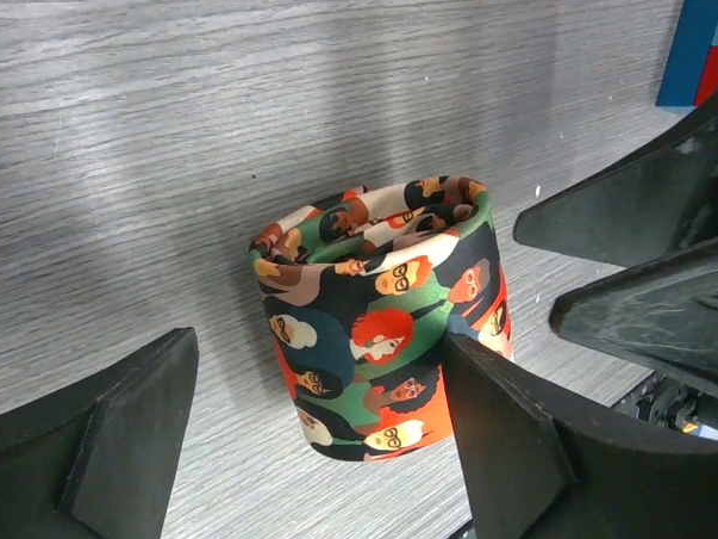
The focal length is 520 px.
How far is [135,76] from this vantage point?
0.13 meters

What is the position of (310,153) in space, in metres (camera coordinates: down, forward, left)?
(-0.039, 0.174, 0.017)

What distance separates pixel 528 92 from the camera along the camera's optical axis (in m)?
0.24

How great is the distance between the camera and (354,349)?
0.467 ft

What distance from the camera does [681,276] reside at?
0.14 m

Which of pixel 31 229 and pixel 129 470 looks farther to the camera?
pixel 31 229

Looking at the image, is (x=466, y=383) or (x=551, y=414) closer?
(x=551, y=414)

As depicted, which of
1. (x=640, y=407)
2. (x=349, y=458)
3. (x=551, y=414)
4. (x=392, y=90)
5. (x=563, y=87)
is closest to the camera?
(x=551, y=414)

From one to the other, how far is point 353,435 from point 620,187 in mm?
140

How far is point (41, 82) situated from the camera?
0.395 ft

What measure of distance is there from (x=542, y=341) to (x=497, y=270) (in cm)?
16.8

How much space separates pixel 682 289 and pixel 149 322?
0.491ft

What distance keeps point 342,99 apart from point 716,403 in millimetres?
455

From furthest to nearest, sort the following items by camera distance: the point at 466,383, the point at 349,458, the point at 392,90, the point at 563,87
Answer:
the point at 563,87 > the point at 392,90 > the point at 349,458 > the point at 466,383

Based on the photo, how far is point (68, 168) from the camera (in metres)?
0.13

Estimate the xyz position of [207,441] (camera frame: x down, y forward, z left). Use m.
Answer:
(0.061, 0.178, 0.054)

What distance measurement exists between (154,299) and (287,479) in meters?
0.10

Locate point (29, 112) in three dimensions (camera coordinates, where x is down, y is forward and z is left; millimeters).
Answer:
(-38, 121, 81)

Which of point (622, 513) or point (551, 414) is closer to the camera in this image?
point (622, 513)

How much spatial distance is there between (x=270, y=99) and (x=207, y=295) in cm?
6.5

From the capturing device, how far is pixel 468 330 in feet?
0.50

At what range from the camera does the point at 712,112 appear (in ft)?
0.64

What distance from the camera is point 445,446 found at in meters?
0.27
